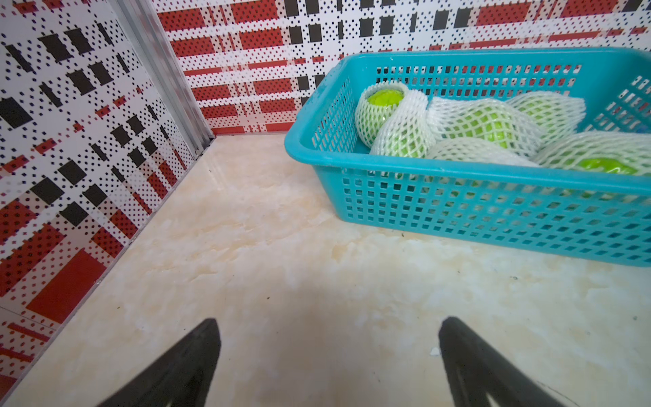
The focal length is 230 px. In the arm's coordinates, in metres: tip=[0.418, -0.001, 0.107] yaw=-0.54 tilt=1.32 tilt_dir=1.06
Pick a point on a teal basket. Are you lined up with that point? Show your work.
Teal basket: at (575, 214)
Spot straight below the gripper: (342, 390)
Offset right in the picture: about 0.170 m
Offset up in the picture: about 0.076 m
Picture right, in the arm's axes = (cos(yaw), sin(yaw)) = (cos(-0.54), sin(-0.54)) = (0.858, -0.514)
Picture up, in the arm's axes = (-sin(yaw), cos(yaw)) = (0.514, 0.858)
Move = offset right * picture right + offset up * picture up = 0.170 * (0.858, -0.514) + 0.076 * (0.514, 0.858) = (0.185, -0.022) m
Target = tip + move = (0.418, -0.001) + (0.185, -0.022) = (0.603, -0.023) m
Length of the move = sqrt(0.185^2 + (-0.022)^2) = 0.186 m
Lined up (within 0.02 m)? 0.186 >= 0.02, so no
